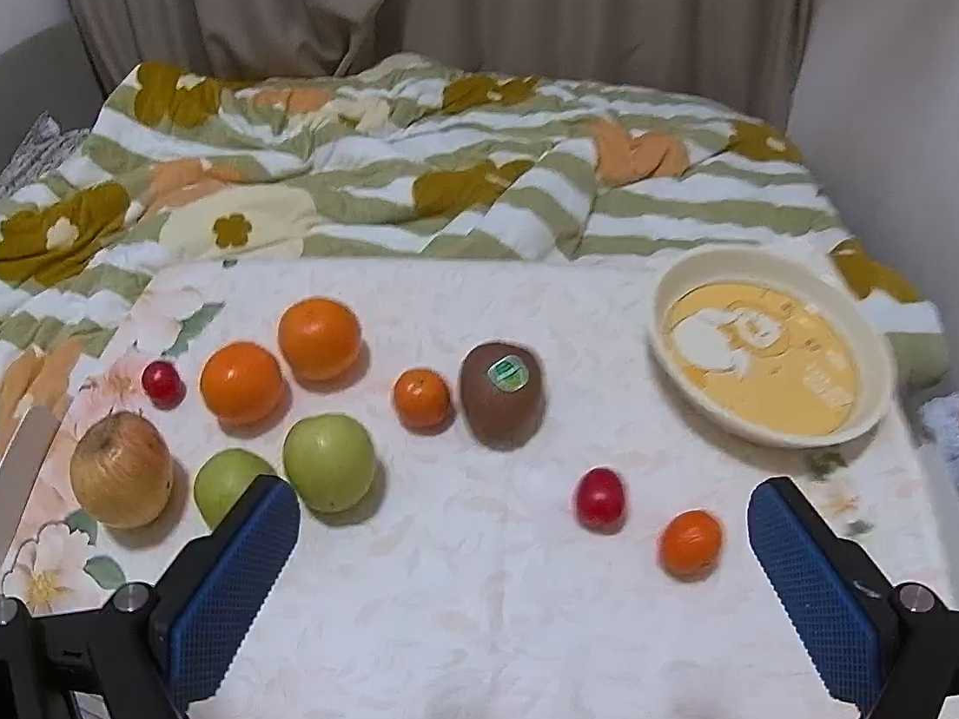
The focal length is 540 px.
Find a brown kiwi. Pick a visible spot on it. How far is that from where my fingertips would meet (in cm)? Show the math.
Where the fingertips would meet: at (524, 478), depth ≈ 12.9 cm
Brown kiwi: at (502, 395), depth ≈ 30.6 cm
Ahead = object depth - fingertip depth = 30.6 - 12.9 = 17.7 cm
Right of the fingertips ≈ -1.1 cm
Down from the fingertips ≈ 0.0 cm
Distance = sqrt(ahead^2 + right^2 + down^2) = sqrt(17.7^2 + (-1.1)^2 + 0.0^2) = 17.7 cm
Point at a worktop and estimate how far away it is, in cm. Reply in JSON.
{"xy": [519, 677], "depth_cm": 22.3}
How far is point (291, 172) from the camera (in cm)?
91.9
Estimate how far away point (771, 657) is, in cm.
22.4
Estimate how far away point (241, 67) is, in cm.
121.4
